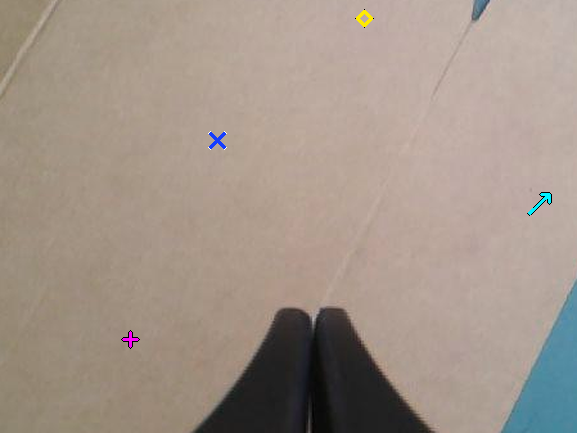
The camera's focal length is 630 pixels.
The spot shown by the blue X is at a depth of 12.0 inches.
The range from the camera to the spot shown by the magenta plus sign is 11.9 inches.
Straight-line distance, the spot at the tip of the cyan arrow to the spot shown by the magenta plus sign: 8.3 inches.
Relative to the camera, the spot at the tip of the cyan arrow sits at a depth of 11.9 inches.
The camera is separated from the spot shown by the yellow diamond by 12.1 inches.
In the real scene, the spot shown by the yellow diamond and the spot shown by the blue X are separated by 3.7 inches, point to point.
